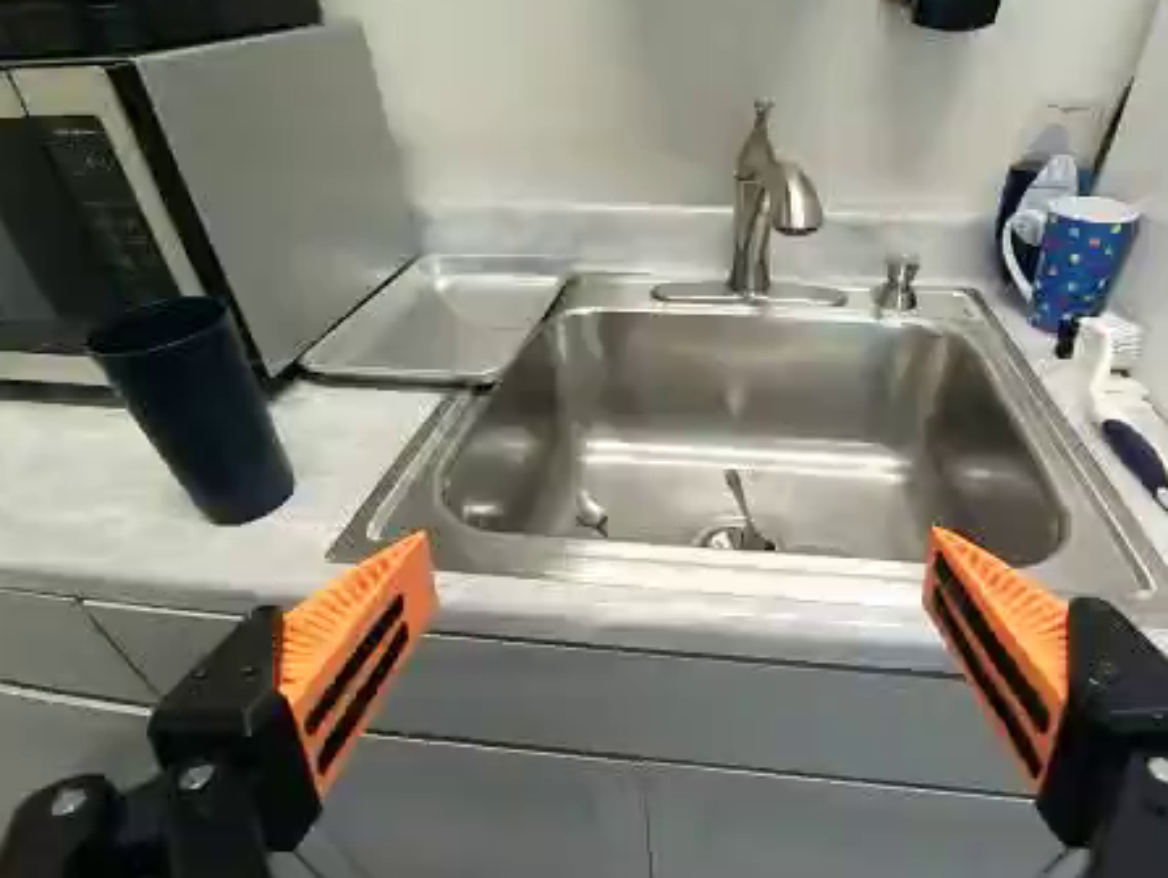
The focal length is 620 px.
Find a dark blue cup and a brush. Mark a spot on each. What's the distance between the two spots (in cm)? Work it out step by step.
Dark blue cup: pixel (195, 415), depth ≈ 41.7 cm
Brush: pixel (1148, 454), depth ≈ 48.8 cm
Difference across the image ≈ 70.8 cm
Depth difference = 48.8 - 41.7 = 7.1 cm
Distance = √(difference across the image² + depth difference²) = √(70.8² + 7.1²) = 71.2 cm
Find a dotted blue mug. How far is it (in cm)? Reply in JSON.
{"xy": [1082, 258], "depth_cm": 63.5}
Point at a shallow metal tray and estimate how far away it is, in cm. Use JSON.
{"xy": [436, 326], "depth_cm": 74.5}
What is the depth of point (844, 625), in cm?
40.1
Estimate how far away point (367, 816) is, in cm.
61.1
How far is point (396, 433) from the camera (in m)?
0.569
